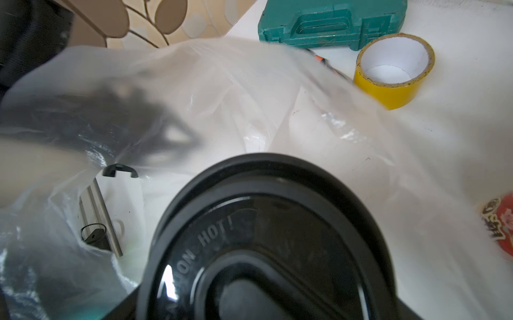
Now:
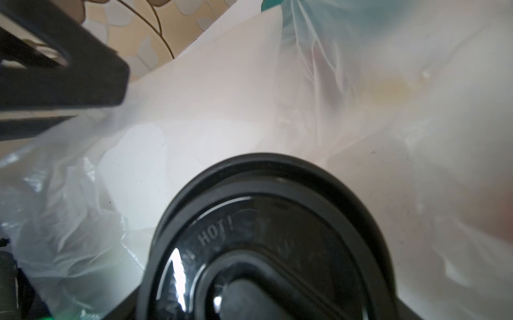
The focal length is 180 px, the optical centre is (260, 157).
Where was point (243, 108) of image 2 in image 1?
[244, 121]
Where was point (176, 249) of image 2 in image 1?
moved
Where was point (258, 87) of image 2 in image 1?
[258, 100]
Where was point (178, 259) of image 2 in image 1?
moved
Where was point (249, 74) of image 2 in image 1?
[250, 88]
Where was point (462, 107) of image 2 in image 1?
[461, 108]
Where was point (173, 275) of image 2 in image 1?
moved
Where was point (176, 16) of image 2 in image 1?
[183, 40]
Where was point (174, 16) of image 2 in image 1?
[182, 39]
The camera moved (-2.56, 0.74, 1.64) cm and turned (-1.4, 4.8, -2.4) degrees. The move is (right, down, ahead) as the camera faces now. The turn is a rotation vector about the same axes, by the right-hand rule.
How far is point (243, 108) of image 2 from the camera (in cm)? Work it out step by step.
In image 1: (244, 121)
Lens distortion: small
With the camera's turn undone = (244, 121) rotated by (1.4, -4.8, 2.4) degrees = (230, 115)
Parallax in x = 230 - 243 = -13 px
Pixels from centre = 230 - 260 = -30 px
Depth = (focal length × move right - pixels from centre × move ahead) / parallax = (180 × (-2.56) - (-30) × 1.64) / (-13) = (-460.8 - (-49.2)) / (-13) = -411.6 / (-13) = 31.7 cm
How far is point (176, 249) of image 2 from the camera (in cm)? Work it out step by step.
In image 1: it moved, so can't triangulate
Depth by eye ≈ 6.3 cm
